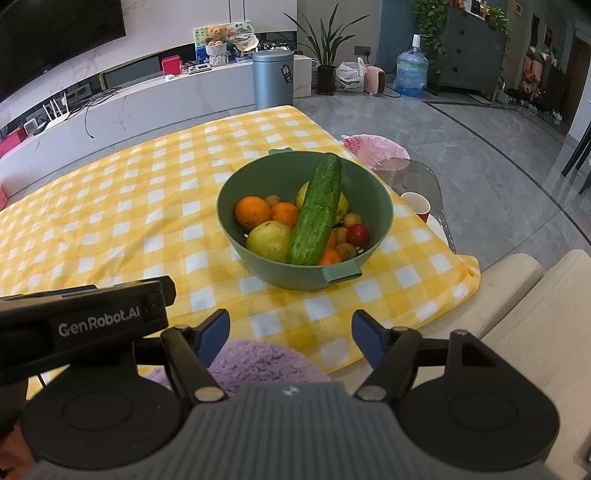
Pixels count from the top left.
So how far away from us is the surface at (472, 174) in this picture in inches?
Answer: Approximately 47.4 inches.
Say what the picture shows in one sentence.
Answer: A green bowl of fruit with a cucumber on top sits on a yellow and white checked tablecloth, with a black gripper in the foreground.
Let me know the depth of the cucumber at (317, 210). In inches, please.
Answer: Approximately 11.0 inches.
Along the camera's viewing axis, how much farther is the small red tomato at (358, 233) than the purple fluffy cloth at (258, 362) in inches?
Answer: Approximately 5.5 inches.
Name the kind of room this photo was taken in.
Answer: A living room
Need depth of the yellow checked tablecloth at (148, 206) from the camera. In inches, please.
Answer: Approximately 16.2 inches.
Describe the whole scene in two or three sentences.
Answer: A table covered with a yellow and white checked cloth holds a green bowl filled with assorted fruit and a long cucumber. A black gripper with blue tips reaches in from the bottom of the view, near a fluffy purple item and a beige seat. Behind the table are a long white marbled cabinet below a dark screen, a potted plant, a large blue water bottle and a grey tiled floor.
